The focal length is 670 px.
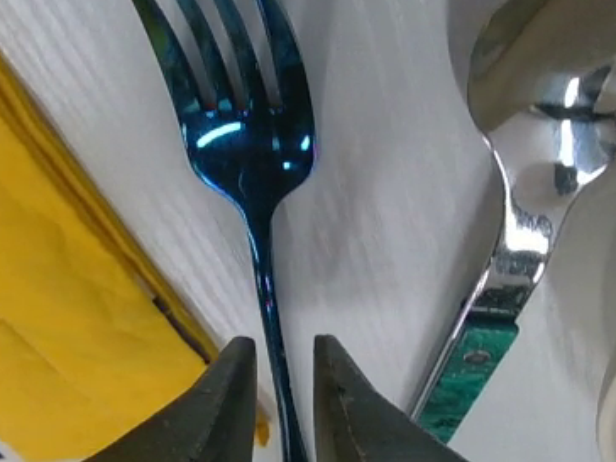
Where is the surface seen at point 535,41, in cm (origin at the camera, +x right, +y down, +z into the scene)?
(3.2, -2.7, 9.5)

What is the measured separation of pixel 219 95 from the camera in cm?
11.1

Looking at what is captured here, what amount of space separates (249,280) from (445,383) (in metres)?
0.06

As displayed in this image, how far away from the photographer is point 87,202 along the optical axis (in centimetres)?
13.1

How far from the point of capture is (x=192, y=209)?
13.2cm

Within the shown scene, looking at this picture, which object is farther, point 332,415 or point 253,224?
point 253,224

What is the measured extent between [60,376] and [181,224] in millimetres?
75

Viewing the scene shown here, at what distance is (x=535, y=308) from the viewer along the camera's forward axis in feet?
0.49

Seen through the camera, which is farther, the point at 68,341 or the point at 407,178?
the point at 68,341

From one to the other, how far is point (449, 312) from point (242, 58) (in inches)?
3.08

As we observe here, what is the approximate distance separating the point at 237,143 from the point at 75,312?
6.8 cm

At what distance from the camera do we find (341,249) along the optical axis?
13.8 cm

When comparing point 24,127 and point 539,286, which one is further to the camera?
point 539,286

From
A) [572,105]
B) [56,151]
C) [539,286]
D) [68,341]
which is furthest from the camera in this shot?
[68,341]

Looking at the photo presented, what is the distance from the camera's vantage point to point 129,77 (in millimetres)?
110

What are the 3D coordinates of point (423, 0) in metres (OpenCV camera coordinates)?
(0.017, -0.034, 0.099)

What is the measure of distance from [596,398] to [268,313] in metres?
0.10

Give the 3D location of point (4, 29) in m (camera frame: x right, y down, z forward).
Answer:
(-0.048, -0.032, 0.104)

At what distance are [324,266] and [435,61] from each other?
5.3 centimetres

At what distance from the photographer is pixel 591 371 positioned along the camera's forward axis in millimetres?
168

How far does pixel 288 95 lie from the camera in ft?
0.36

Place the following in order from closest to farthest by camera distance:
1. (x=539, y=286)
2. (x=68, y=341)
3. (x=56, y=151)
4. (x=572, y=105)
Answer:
(x=572, y=105)
(x=56, y=151)
(x=539, y=286)
(x=68, y=341)

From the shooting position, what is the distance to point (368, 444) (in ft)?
0.28
